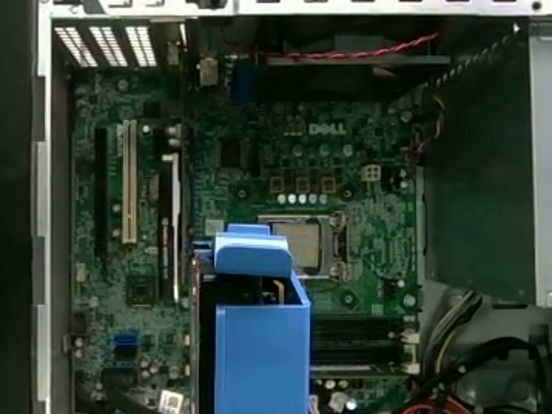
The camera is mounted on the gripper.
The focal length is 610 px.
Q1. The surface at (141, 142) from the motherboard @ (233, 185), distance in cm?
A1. About 7.2cm.

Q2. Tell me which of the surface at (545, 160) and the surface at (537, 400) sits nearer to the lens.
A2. The surface at (545, 160) is in front.

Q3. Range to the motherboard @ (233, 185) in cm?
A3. About 43.2cm from the camera.

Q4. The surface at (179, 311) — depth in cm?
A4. The surface at (179, 311) sits about 42.3cm away.

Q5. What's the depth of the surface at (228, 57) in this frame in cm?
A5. The depth is 40.0cm.

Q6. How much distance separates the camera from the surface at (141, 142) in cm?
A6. It's about 42.2cm away.

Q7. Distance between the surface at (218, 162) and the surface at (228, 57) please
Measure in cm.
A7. About 7.4cm, straight-line.

